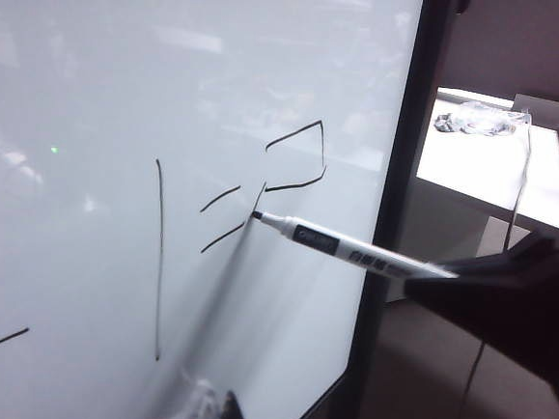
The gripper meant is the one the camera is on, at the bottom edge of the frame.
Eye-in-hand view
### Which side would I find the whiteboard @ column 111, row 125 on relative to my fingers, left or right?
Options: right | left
left

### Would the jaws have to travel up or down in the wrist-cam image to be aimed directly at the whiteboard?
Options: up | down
up

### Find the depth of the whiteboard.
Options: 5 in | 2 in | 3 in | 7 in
7 in

